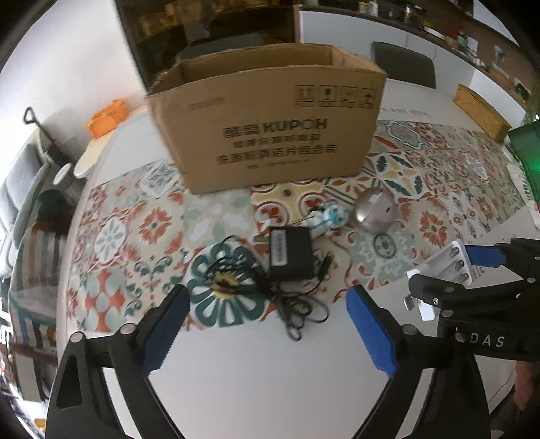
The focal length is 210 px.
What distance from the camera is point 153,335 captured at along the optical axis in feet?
0.22

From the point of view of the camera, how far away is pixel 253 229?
23.6cm

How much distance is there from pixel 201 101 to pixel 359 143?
0.576 ft

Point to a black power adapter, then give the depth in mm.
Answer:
(290, 253), 186 mm

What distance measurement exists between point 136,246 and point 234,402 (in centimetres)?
22.4

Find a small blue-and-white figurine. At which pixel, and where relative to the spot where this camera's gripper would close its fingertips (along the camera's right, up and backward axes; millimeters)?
(329, 218), offset (64, 47, -79)

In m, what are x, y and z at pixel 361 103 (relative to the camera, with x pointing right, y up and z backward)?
(0.092, 0.123, -0.161)

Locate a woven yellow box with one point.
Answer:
(479, 111)

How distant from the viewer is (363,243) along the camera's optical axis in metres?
0.21

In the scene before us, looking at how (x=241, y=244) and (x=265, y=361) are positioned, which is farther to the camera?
(x=241, y=244)

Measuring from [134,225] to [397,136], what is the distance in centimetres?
47.8

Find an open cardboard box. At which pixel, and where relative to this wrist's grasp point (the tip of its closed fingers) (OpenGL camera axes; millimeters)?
[270,125], offset (3, 136, -53)

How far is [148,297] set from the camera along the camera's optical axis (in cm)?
20.5

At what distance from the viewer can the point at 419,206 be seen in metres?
0.23

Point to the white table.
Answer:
(270,371)

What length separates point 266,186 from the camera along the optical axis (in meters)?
0.27

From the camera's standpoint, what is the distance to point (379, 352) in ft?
0.22

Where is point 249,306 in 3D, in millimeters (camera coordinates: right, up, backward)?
(-18, -76, -194)

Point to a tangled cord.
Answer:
(290, 304)

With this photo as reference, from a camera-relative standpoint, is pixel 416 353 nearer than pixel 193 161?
Yes

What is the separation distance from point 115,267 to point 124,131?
0.43 metres

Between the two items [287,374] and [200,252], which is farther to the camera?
[200,252]

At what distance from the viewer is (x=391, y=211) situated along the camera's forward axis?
20.3cm
